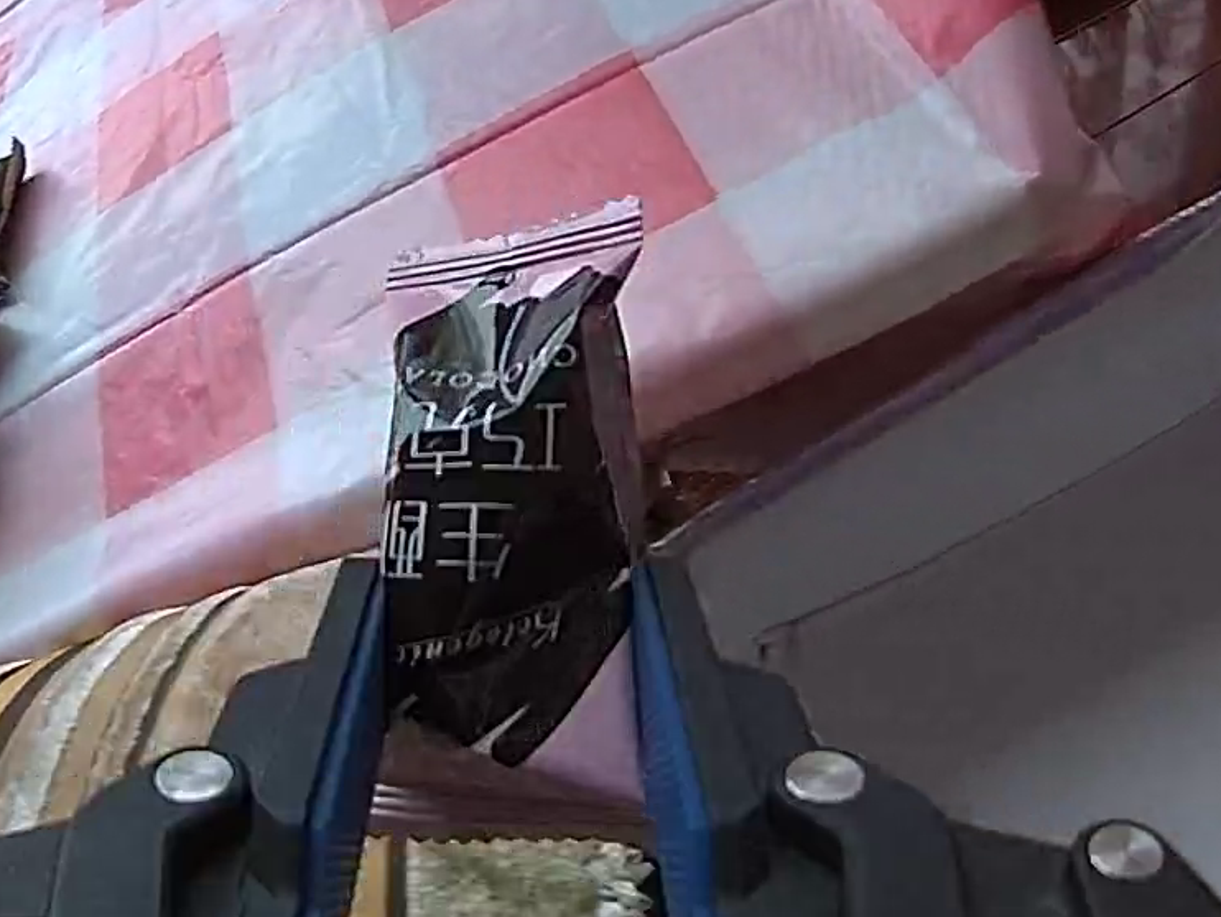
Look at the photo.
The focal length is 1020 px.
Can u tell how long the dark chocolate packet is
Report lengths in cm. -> Roughly 6.7 cm.
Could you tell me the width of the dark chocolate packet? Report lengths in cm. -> Roughly 3.1 cm.
